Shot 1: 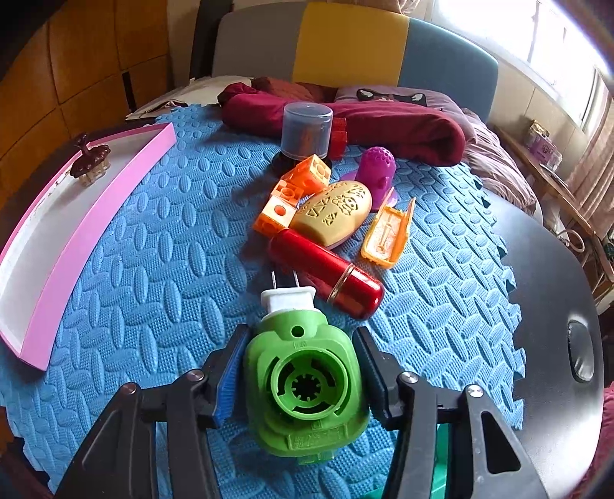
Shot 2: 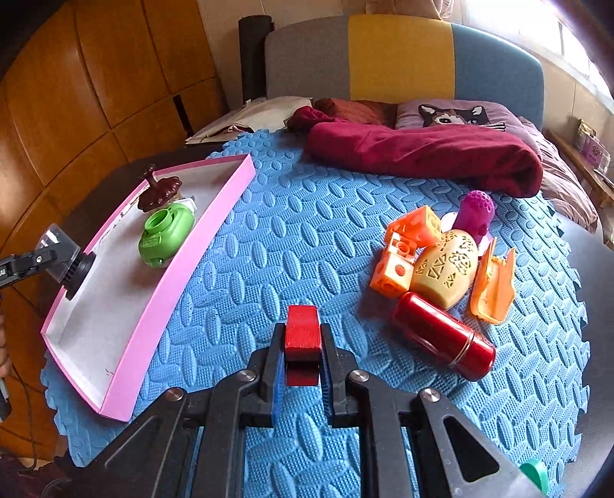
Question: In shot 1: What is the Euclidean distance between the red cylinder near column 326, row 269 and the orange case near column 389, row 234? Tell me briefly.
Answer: My estimate is 5.8 centimeters.

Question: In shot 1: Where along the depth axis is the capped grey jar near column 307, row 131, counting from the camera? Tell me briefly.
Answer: I'd say 16.7 centimeters.

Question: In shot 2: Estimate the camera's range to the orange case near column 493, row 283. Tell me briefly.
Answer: 12.0 centimeters.

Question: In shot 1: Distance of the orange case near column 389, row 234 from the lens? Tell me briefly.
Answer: That's 15.2 centimeters.

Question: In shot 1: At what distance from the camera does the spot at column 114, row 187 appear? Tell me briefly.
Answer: It's roughly 15.6 centimeters from the lens.

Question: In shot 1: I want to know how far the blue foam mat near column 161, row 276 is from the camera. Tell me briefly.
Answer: I'd say 14.0 centimeters.

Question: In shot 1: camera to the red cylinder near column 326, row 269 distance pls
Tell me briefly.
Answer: Somewhere near 12.5 centimeters.

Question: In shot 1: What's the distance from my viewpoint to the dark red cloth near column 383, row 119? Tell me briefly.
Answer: Roughly 21.3 centimeters from the viewpoint.

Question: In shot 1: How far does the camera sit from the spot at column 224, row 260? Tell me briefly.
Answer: Estimated at 15.2 centimeters.

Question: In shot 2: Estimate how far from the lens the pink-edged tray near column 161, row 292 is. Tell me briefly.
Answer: I'd say 15.0 centimeters.

